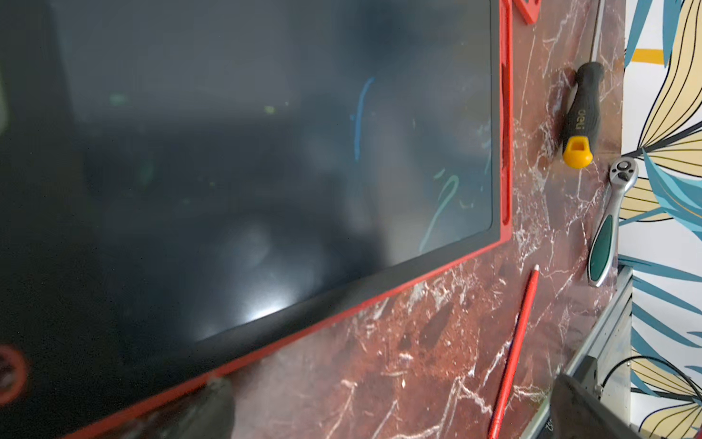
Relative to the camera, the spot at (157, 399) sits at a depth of 9.1 cm.
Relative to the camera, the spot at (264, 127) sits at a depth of 9.9 cm.
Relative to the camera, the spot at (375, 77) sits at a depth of 12.1 cm.
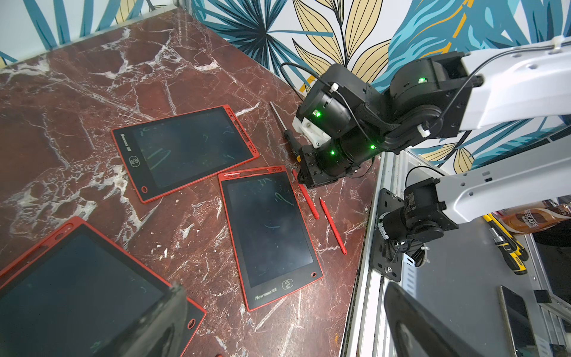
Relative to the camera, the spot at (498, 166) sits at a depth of 28.9 cm.
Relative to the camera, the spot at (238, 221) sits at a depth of 35.3 cm.
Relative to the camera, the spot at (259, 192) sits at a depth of 39.3 cm.
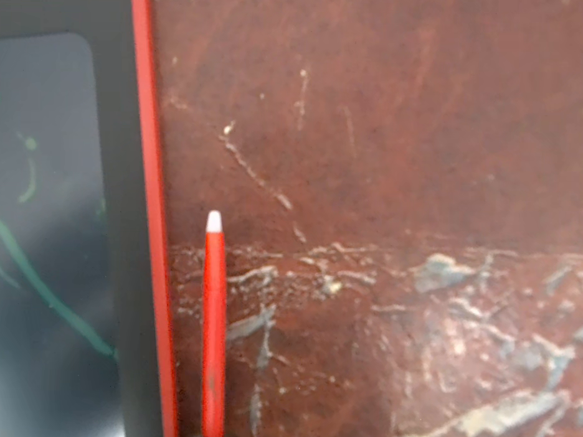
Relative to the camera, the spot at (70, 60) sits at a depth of 7.9 cm.
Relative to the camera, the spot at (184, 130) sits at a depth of 8.6 cm.
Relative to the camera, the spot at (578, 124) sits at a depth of 9.3 cm.
